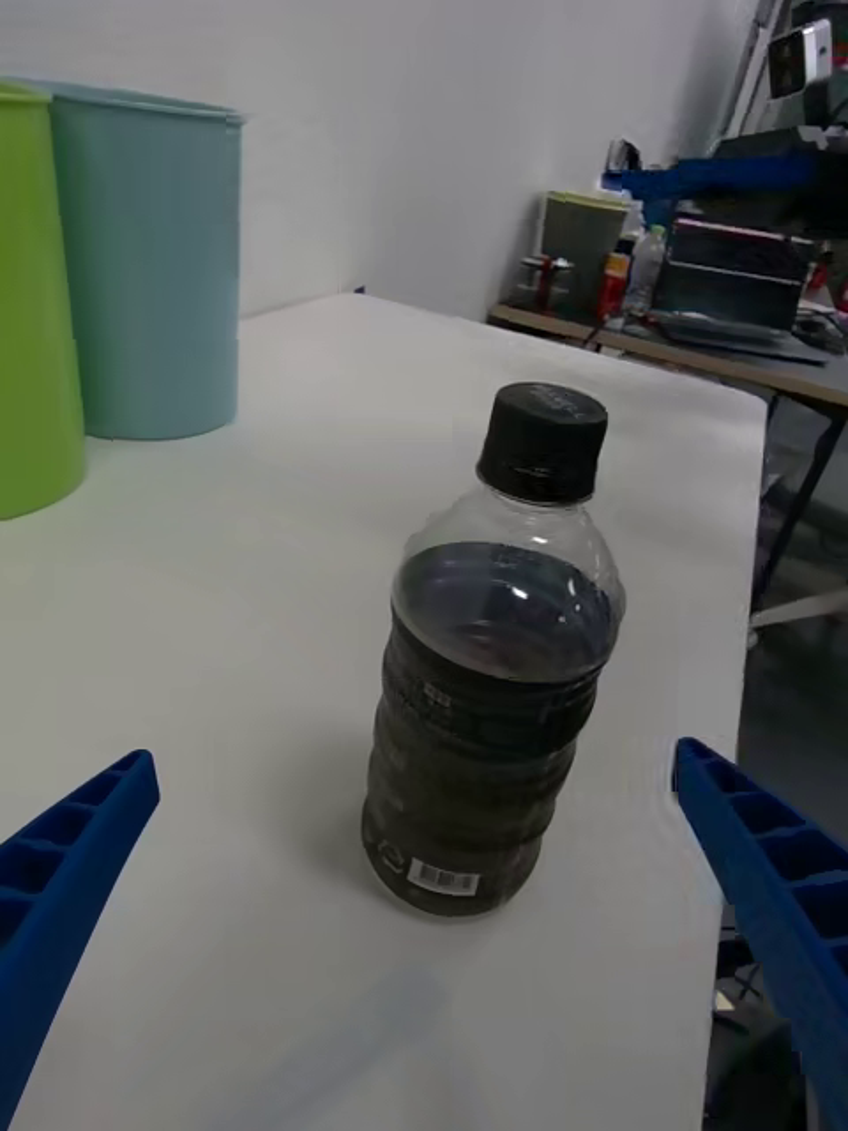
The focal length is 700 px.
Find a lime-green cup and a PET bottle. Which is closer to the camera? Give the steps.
Lime-green cup: at (32, 299), depth ≈ 38.5 cm
PET bottle: at (495, 681), depth ≈ 18.6 cm
Comparison: 18.6 < 38.5
Answer: PET bottle
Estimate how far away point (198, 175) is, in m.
0.46
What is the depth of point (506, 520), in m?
0.18
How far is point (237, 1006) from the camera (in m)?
0.21
